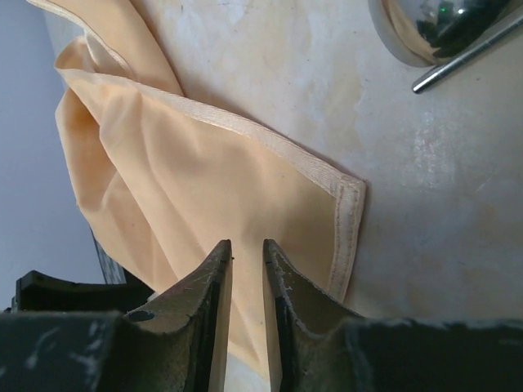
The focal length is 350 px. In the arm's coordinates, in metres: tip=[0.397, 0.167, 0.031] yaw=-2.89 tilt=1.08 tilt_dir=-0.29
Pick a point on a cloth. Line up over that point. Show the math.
Cloth: at (190, 177)
Going straight down, the gripper lands at: (254, 244)
Gap right in the image ≈ -0.041 m
Gap up in the image ≈ 0.020 m
Image right, in the arm's axes = (cos(yaw), sin(yaw)) = (cos(-2.89), sin(-2.89)) = (-0.969, -0.249)
Image up, in the arm's axes = (-sin(yaw), cos(yaw)) = (0.249, -0.969)
Move = gap right × image right + gap up × image up = -0.041 × (-0.969, -0.249) + 0.020 × (0.249, -0.969) = (0.045, -0.009) m
Goal = tip + move = (0.397, 0.167) + (0.045, -0.009) = (0.442, 0.158) m
Length of the move = √(0.045² + (-0.009)²) = 0.046 m
Lined up before moving (within 0.02 m)? 0.046 ≥ 0.02, so no
